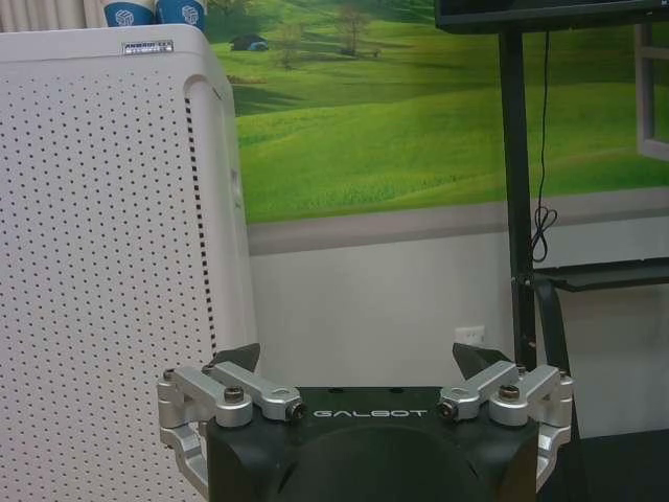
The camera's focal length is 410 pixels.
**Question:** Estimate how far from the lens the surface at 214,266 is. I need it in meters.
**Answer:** 0.624 meters

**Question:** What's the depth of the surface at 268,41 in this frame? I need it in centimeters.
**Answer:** 105.8 centimeters

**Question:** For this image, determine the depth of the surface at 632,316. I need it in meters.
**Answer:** 1.186 meters

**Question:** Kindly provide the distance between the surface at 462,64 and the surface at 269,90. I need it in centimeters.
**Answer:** 51.8 centimeters

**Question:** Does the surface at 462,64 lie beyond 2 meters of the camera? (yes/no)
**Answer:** no

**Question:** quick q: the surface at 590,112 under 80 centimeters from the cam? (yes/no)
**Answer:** no

